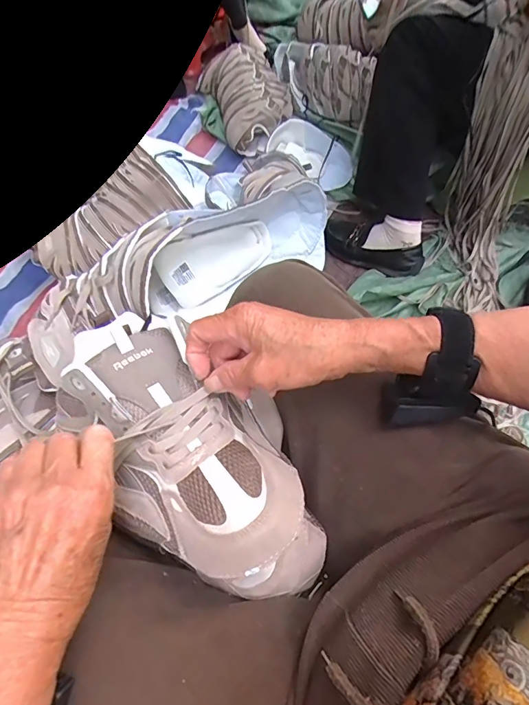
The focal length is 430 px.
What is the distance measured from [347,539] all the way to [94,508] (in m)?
0.229

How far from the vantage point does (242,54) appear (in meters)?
1.263

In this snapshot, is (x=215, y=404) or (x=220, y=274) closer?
(x=215, y=404)

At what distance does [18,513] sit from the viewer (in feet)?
0.770

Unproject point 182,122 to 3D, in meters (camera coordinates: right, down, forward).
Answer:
(-0.253, -0.707, 1.323)

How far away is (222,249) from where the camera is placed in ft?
1.689

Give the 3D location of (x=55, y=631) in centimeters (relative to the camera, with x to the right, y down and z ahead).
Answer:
(-11.1, 14.9, 23.0)

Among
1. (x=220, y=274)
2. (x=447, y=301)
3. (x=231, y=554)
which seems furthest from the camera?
(x=447, y=301)

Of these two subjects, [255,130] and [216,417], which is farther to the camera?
[255,130]

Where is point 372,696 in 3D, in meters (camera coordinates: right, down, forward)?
(0.059, 0.188, 0.236)

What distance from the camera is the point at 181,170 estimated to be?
105.9 centimetres

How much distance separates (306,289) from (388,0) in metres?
0.755

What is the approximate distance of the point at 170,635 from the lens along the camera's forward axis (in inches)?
12.00

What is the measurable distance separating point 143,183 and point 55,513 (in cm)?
81.2

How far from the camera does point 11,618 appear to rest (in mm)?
222

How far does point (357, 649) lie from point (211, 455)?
15.7cm

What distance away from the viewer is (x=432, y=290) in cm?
91.0

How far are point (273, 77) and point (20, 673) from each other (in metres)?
1.433

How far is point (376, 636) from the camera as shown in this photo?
26.7 cm

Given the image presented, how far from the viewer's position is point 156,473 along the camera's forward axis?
12.85 inches

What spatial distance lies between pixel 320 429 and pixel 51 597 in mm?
233

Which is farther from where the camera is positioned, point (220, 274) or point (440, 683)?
point (220, 274)

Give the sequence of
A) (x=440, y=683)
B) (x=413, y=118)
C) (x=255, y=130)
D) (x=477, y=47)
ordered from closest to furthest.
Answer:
(x=440, y=683) → (x=477, y=47) → (x=413, y=118) → (x=255, y=130)
